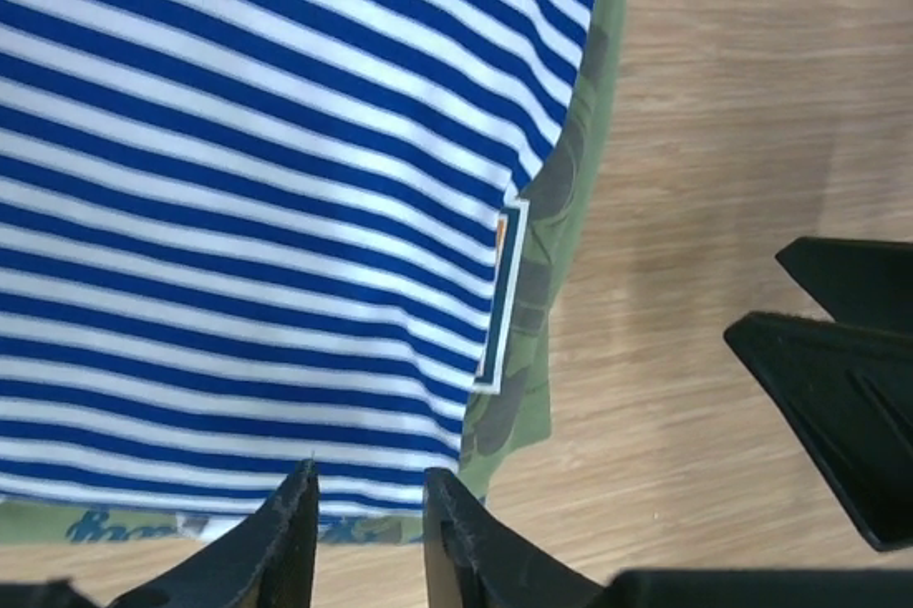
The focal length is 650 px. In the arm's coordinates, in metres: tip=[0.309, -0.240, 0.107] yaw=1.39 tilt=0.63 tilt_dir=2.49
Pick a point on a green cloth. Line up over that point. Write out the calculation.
Green cloth: pixel (507, 419)
Where the gripper would land: (326, 411)
Offset right in the image ~ 0.068 m
Offset up in the image ~ -0.015 m
Image right, in the arm's axes = (cos(yaw), sin(yaw)) = (cos(1.39), sin(1.39)) = (0.180, 0.984)
Image up, in the arm's axes = (-sin(yaw), cos(yaw)) = (-0.984, 0.180)
Move = offset right * image right + offset up * image up = 0.068 * (0.180, 0.984) + (-0.015) * (-0.984, 0.180) = (0.027, 0.064) m
New position = tip + move = (0.309, -0.240) + (0.027, 0.064) = (0.336, -0.176) m
Length of the move = sqrt(0.027**2 + 0.064**2) = 0.069 m
Lined up before moving (within 0.02 m)? 0.069 >= 0.02, so no
